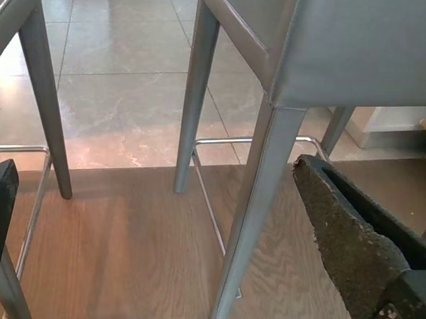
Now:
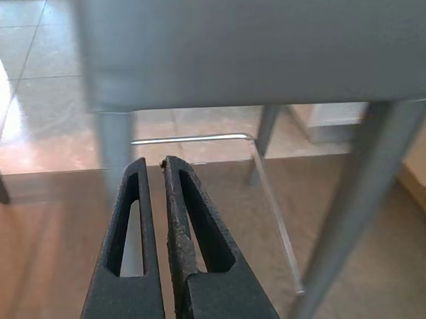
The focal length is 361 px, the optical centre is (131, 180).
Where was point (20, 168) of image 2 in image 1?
[77, 163]
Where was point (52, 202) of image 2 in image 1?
[114, 198]
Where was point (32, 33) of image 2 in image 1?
[66, 29]
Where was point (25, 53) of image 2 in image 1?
[62, 50]
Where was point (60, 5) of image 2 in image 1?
[89, 3]
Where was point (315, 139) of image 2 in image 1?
[364, 144]
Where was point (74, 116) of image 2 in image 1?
[122, 114]
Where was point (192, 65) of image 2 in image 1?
[387, 66]
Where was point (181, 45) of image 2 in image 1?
[387, 46]
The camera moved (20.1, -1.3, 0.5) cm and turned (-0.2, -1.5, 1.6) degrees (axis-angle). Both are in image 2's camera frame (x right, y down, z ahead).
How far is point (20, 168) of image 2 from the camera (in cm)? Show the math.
Match in image 1: (77, 163)
Lens distortion: small
Corrected for the turn = (77, 163) rotated by (0.2, 1.5, -1.6) degrees = (86, 163)
Disparity in x = 86 - 20 = 66 px
Pixels from centre = 86 - 131 = -45 px
Depth = (focal length * move right - pixels from centre * move ahead) / disparity = (361 * 20.1 - (-45) * 0.5) / 66 = (7256.1 - (-22.5)) / 66 = 7278.6 / 66 = 110.3 cm
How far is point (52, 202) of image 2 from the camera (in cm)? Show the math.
Match in image 1: (114, 198)
Lens distortion: small
Corrected for the turn = (114, 198) rotated by (0.2, 1.5, -1.6) degrees = (124, 197)
Disparity in x = 124 - 52 = 72 px
Pixels from centre = 124 - 131 = -7 px
Depth = (focal length * move right - pixels from centre * move ahead) / disparity = (361 * 20.1 - (-7) * 0.5) / 72 = (7256.1 - (-3.5)) / 72 = 7259.6 / 72 = 100.8 cm
